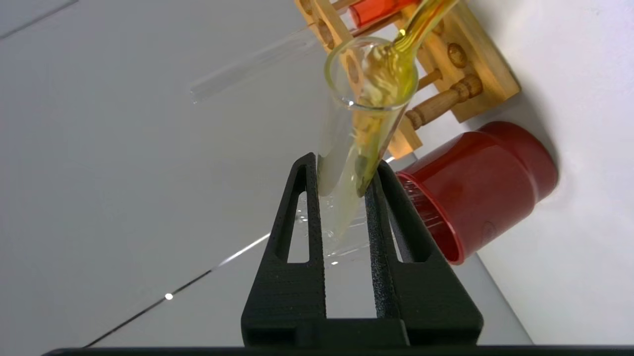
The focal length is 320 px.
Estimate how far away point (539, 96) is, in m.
0.20
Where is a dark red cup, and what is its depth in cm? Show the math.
Pixel: (476, 184)
Opposite edges: (455, 137), (510, 227)
Size in the image = √((510 − 455)² + (227 − 137)²) = 105 px
True size ≈ 7.5 cm
Distance = focal length × true size ÷ size in the image = 320 × 7.5 ÷ 105 = 22.9 cm
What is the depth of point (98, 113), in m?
0.41
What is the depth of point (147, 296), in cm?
40.4
